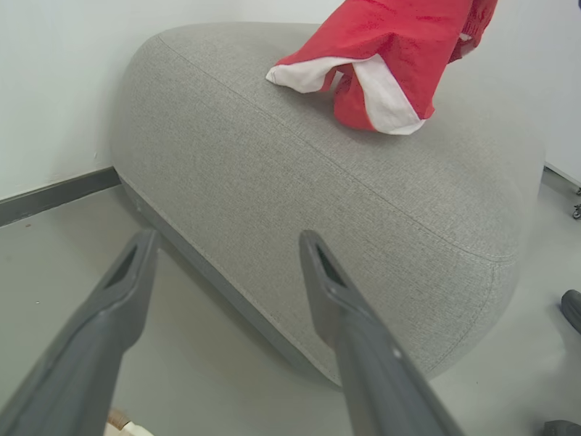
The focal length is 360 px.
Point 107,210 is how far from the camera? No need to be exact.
Roughly 603 mm

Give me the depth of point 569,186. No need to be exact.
Roughly 1539 mm

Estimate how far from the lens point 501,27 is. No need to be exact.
Roughly 1294 mm

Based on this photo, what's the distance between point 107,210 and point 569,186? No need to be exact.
Roughly 1708 mm

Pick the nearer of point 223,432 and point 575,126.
Point 223,432

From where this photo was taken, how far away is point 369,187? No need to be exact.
Roughly 366 mm

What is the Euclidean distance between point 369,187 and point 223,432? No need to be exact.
Roughly 354 mm

